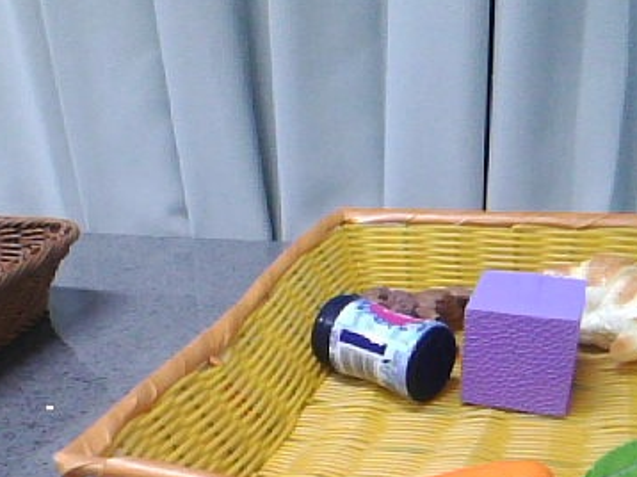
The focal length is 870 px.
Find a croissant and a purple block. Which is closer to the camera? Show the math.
Croissant: pixel (630, 319), depth ≈ 51.7 cm
Purple block: pixel (524, 317), depth ≈ 46.7 cm
Comparison: 46.7 < 51.7
Closer: purple block
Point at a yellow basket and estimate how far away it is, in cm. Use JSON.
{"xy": [242, 435], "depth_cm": 45.6}
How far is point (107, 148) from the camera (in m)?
0.838
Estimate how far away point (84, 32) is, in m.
0.787
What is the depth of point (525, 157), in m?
0.724
